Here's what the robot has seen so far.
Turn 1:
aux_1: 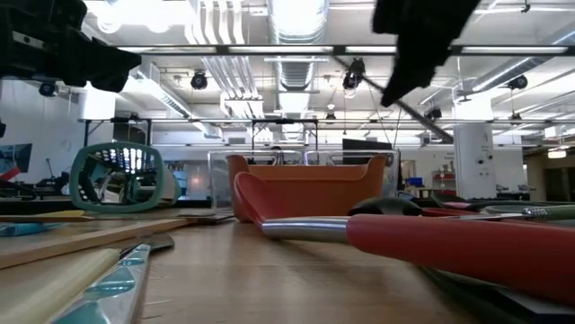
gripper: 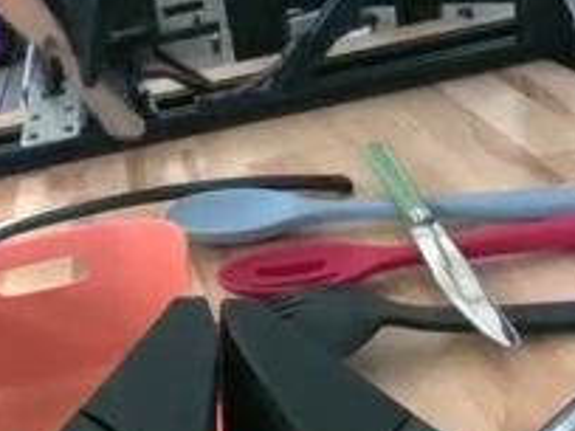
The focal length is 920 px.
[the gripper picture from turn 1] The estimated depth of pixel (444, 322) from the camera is 40.7 cm.
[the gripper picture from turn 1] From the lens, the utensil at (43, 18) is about 39.9 cm away.
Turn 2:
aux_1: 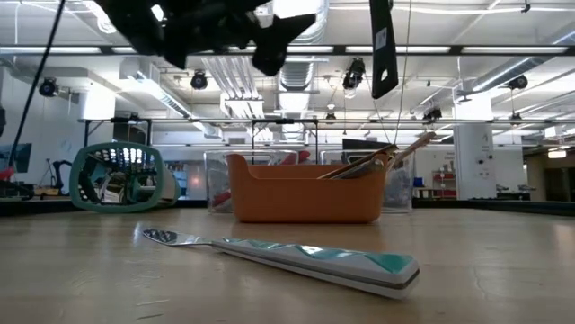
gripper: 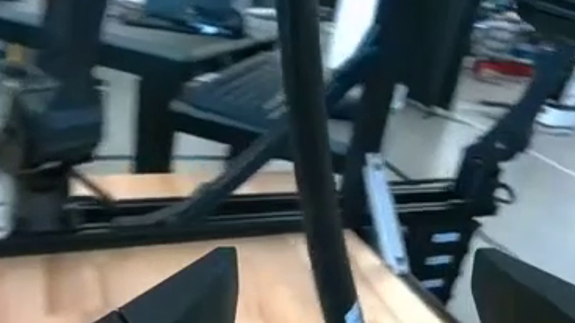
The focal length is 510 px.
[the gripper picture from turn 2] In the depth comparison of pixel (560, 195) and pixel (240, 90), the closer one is pixel (240, 90).
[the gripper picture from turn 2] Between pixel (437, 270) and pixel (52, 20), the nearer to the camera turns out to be pixel (52, 20).
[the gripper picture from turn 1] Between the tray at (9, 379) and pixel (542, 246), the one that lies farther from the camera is pixel (542, 246).
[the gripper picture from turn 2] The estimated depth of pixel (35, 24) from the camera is 86.4 cm.
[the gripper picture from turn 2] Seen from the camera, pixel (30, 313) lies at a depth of 43.4 cm.
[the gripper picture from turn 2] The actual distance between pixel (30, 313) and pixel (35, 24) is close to 59.3 cm.
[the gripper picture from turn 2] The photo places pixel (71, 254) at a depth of 51.9 cm.
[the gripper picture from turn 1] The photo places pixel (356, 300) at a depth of 41.1 cm.
